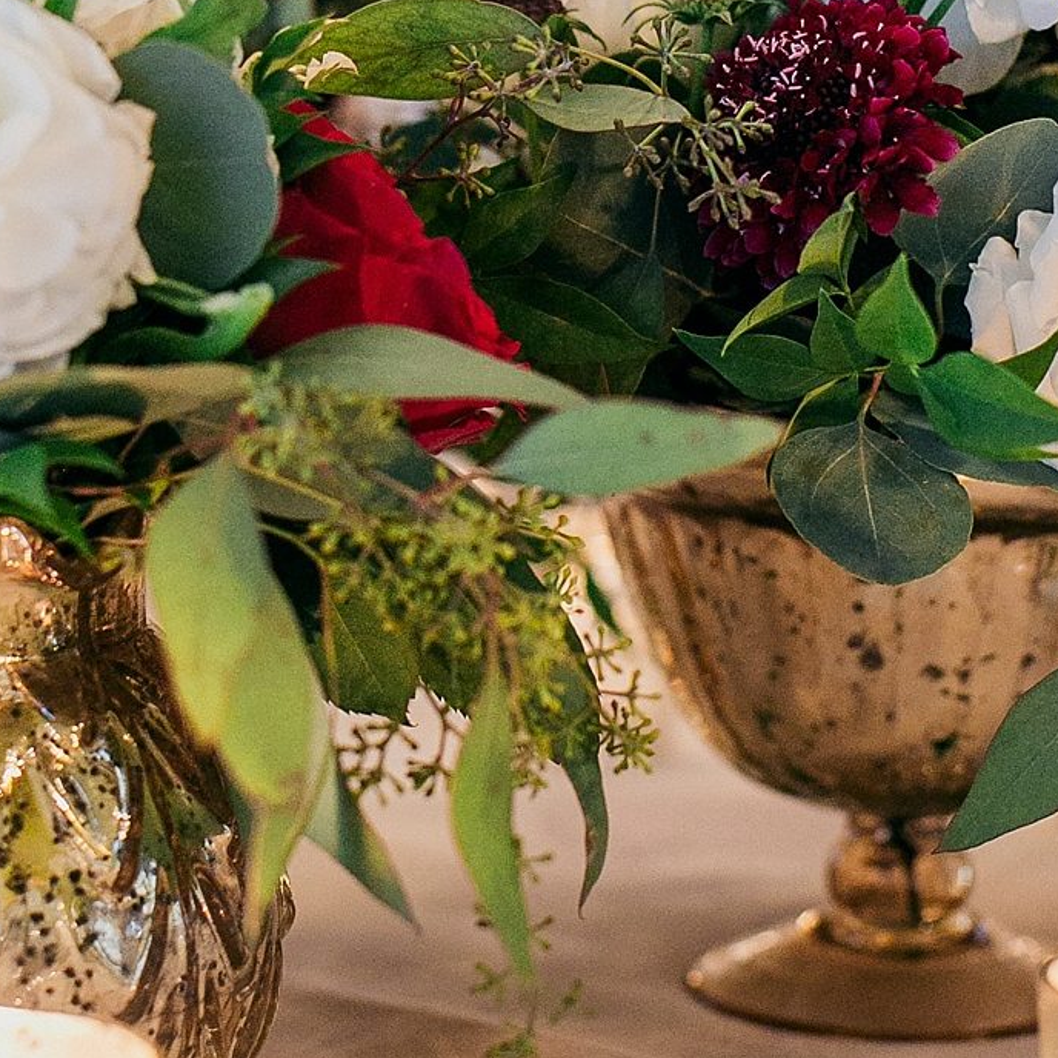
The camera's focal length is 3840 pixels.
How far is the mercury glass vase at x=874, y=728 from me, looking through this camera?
88.7 centimetres
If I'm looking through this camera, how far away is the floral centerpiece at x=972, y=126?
82.9 centimetres
